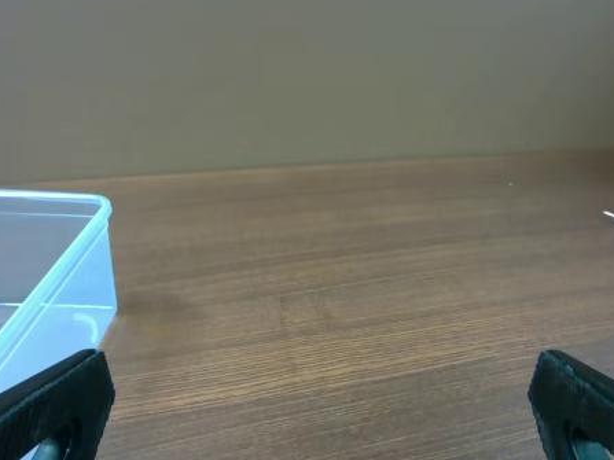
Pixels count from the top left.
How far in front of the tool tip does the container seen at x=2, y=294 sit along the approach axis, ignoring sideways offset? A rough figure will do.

About 225 millimetres along the axis.

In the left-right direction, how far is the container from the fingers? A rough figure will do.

265 millimetres left to line up with the container.

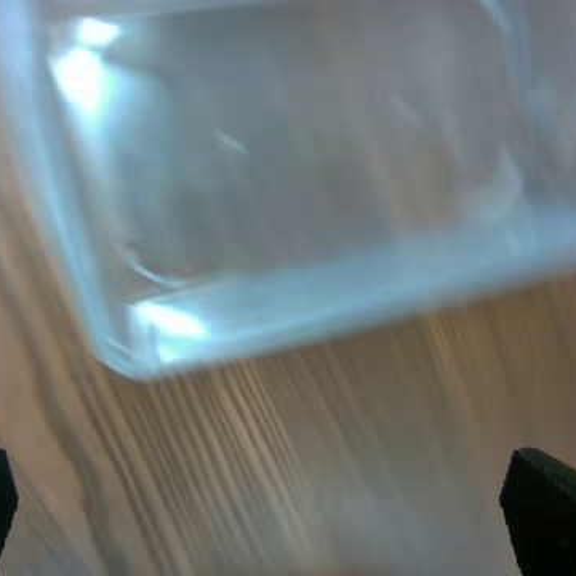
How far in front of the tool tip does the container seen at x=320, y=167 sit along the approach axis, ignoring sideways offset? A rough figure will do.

About 255 millimetres along the axis.

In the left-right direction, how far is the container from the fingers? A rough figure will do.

36 millimetres right to line up with the container.

